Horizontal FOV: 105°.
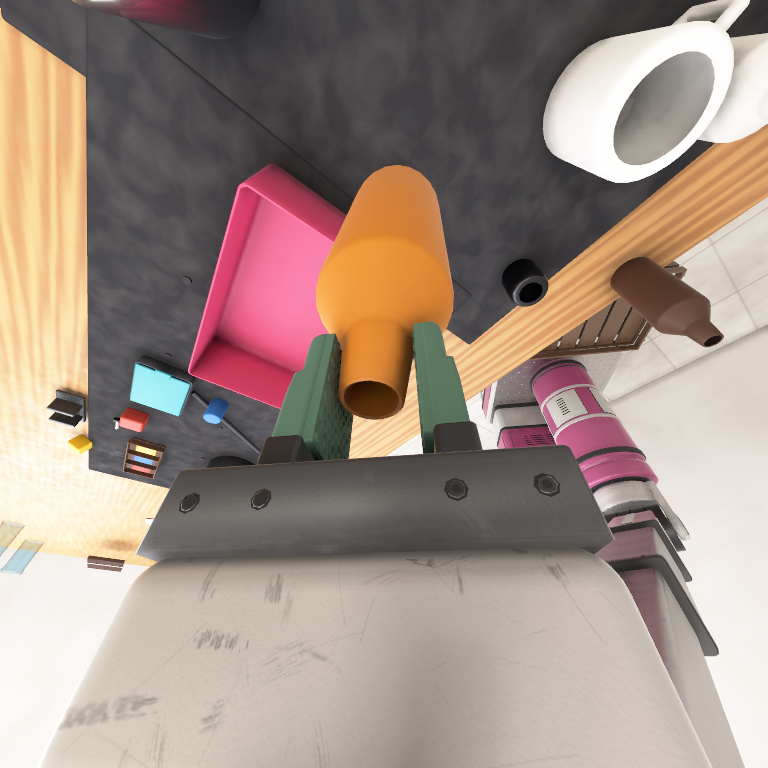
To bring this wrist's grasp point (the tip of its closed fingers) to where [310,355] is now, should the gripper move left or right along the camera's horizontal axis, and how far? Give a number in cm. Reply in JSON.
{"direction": "left", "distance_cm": 2.7}

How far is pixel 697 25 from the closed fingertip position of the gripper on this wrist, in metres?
0.350

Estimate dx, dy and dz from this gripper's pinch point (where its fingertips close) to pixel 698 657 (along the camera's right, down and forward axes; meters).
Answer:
(0.244, 0.221, 0.094)

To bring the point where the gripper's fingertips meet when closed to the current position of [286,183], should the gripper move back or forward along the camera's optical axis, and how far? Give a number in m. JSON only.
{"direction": "forward", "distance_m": 0.226}

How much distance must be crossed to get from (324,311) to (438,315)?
0.054 metres

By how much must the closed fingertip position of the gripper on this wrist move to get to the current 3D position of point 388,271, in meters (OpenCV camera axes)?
(0.003, -0.036, -0.012)

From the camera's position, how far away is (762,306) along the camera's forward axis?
4.407 feet

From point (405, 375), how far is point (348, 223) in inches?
3.81

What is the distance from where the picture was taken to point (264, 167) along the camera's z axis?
0.358m

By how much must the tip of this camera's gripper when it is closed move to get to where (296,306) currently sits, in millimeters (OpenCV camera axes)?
(-156, -130, 392)

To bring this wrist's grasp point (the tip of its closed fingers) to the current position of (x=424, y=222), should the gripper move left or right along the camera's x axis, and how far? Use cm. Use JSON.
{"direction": "right", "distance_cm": 2.2}

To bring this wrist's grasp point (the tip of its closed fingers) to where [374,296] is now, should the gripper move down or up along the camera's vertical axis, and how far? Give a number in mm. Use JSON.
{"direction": "up", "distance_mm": 25}

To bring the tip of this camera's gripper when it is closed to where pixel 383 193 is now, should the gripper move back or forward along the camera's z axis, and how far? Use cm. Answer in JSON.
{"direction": "forward", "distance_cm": 3.5}

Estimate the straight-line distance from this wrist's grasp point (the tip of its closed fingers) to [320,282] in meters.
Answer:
0.047

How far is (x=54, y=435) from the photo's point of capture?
0.861m

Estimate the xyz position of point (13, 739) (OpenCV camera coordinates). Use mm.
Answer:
(-2306, 2213, 1810)

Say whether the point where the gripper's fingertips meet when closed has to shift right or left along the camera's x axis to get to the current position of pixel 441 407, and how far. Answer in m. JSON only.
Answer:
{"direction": "right", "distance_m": 0.018}

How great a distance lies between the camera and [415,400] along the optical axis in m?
0.724

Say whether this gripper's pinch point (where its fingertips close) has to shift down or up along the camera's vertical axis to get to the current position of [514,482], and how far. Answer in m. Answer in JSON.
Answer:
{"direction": "down", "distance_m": 0.030}

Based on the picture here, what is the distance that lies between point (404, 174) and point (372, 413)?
0.174 meters
